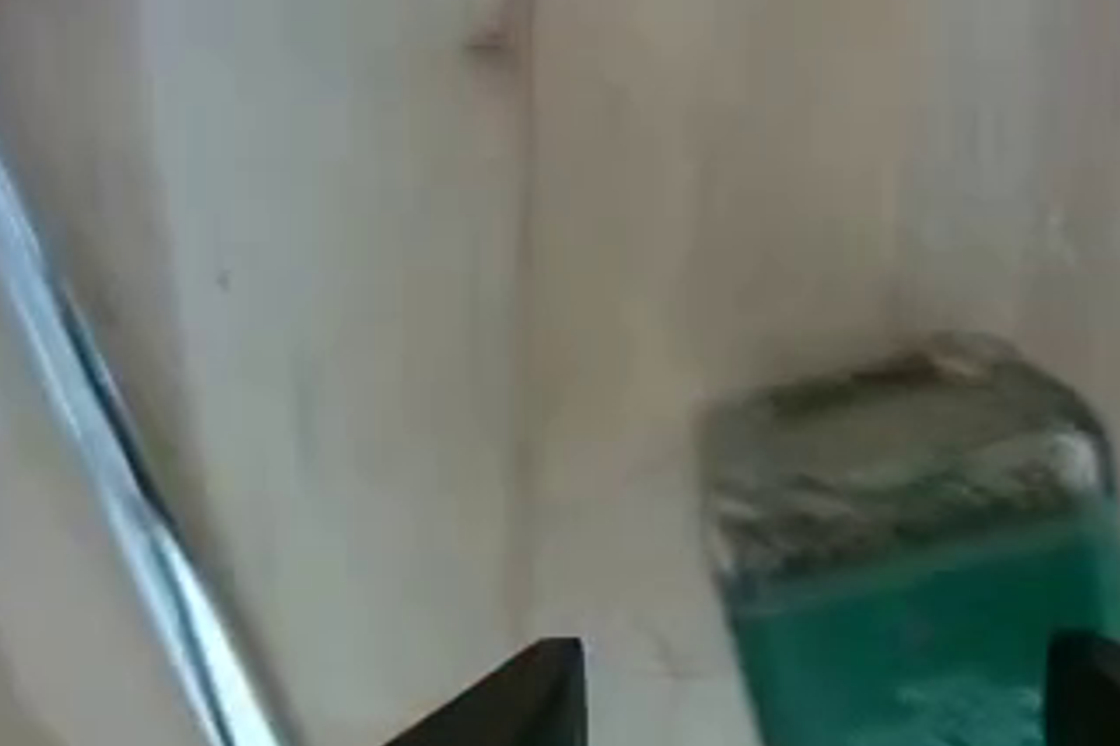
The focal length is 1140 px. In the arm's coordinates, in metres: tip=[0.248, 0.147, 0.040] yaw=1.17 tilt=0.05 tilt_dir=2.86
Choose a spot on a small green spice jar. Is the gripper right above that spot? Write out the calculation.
Small green spice jar: at (946, 723)
Going straight down, the gripper lands at: (834, 651)
Offset right in the image ≈ 0.012 m
Offset up in the image ≈ -0.008 m
Image right, in the arm's axes = (cos(yaw), sin(yaw)) = (cos(1.17), sin(1.17)) = (0.390, 0.921)
Image up, in the arm's axes = (-sin(yaw), cos(yaw)) = (-0.921, 0.390)
Move = offset right × image right + offset up × image up = 0.012 × (0.390, 0.921) + (-0.008) × (-0.921, 0.390) = (0.012, 0.008) m
Target = tip + move = (0.248, 0.147) + (0.012, 0.008) = (0.260, 0.155) m
Length of the move = √(0.012² + 0.008²) = 0.014 m
Lined up (within 0.02 m)? 0.014 < 0.02, so yes
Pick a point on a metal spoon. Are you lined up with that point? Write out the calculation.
Metal spoon: at (113, 481)
Going straight down, the gripper lands at: (834, 651)
Offset right in the image ≈ -0.095 m
Offset up in the image ≈ 0.006 m
Image right, in the arm's axes = (cos(yaw), sin(yaw)) = (cos(1.17), sin(1.17)) = (0.390, 0.921)
Image up, in the arm's axes = (-sin(yaw), cos(yaw)) = (-0.921, 0.390)
Move = offset right × image right + offset up × image up = -0.095 × (0.390, 0.921) + 0.006 × (-0.921, 0.390) = (-0.043, -0.085) m
Target = tip + move = (0.248, 0.147) + (-0.043, -0.085) = (0.205, 0.062) m
Length of the move = √((-0.043)² + (-0.085)²) = 0.095 m
Lined up (within 0.02 m)? 0.095 ≥ 0.02, so no
